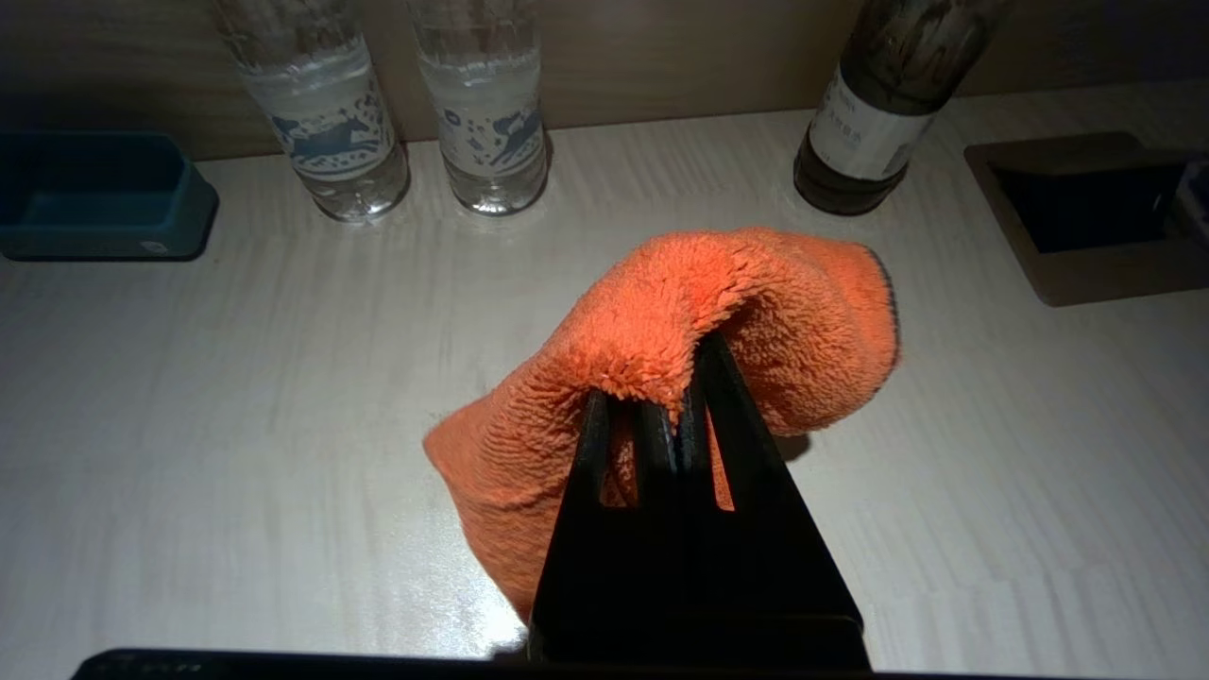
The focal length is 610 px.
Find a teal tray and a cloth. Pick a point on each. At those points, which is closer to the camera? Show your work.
Teal tray: pixel (94, 194), depth ≈ 38.0 cm
Cloth: pixel (756, 312), depth ≈ 13.5 cm
Compare the depths: 13.5 < 38.0
Closer to the camera: cloth
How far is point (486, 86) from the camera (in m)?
0.31
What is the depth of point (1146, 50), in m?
0.45
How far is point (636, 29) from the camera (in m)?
0.36
